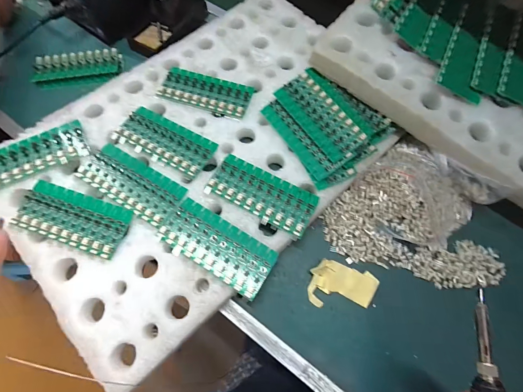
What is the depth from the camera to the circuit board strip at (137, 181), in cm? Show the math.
Edge pixels: (87, 157), (176, 211)
Physical span across the view ≈ 13.6 cm
Apparent span = √((176 - 87)² + (211 - 157)²) = 104 px
Focal length ≈ 280 px
Distance = focal length × physical span / apparent span = 280 × 13.6 / 104 = 36.6 cm
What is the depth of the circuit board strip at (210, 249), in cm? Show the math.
Edge pixels: (167, 217), (265, 279)
Physical span across the view ≈ 13.9 cm
Apparent span = √((265 - 167)² + (279 - 217)²) = 116 px
Distance = focal length × physical span / apparent span = 280 × 13.9 / 116 = 33.6 cm
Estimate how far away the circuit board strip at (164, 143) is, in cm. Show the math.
Edge pixels: (124, 122), (208, 163)
Physical span across the view ≈ 13.0 cm
Apparent span = √((208 - 124)² + (163 - 122)²) = 93 px
Distance = focal length × physical span / apparent span = 280 × 13.0 / 93 = 39.1 cm
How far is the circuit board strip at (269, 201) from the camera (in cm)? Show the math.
Edge pixels: (213, 173), (310, 219)
Physical span across the view ≈ 13.9 cm
Apparent span = √((310 - 213)² + (219 - 173)²) = 107 px
Distance = focal length × physical span / apparent span = 280 × 13.9 / 107 = 36.4 cm
